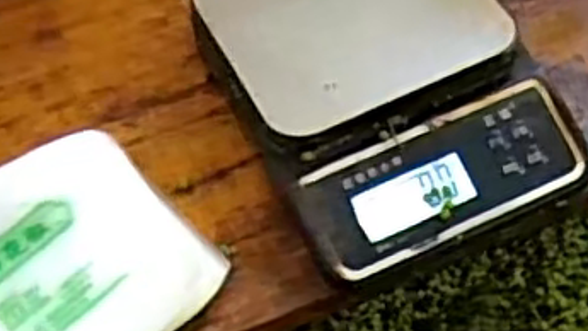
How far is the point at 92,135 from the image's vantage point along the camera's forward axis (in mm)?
570

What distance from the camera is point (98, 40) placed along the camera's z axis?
642 mm

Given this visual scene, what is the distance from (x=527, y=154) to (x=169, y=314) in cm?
19.7

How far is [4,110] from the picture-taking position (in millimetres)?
624

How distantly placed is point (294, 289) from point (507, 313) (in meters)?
0.155

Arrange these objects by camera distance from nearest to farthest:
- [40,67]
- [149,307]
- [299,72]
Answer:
[149,307] → [299,72] → [40,67]

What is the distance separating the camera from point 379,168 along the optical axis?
50.9cm

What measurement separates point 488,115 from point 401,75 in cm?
5.0

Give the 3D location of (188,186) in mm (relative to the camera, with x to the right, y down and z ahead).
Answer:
(-57, 12, 555)

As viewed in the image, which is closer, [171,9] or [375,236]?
[375,236]

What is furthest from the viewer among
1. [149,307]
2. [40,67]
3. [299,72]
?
[40,67]

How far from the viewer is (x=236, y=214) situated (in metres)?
0.541

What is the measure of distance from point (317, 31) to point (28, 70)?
20.2 cm

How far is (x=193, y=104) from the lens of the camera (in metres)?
0.601

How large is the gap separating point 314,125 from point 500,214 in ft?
0.342

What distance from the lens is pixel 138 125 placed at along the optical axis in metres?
0.593

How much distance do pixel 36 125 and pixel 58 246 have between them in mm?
121

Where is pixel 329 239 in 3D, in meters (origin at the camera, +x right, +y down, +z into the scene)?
(0.018, 0.037, 0.494)

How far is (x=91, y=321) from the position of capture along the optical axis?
48.2cm

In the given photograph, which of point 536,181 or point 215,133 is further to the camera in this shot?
point 215,133

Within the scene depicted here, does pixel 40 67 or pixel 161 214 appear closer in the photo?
pixel 161 214

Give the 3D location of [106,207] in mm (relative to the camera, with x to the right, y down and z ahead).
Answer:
(-95, 22, 526)

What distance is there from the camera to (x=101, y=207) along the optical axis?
1.724ft
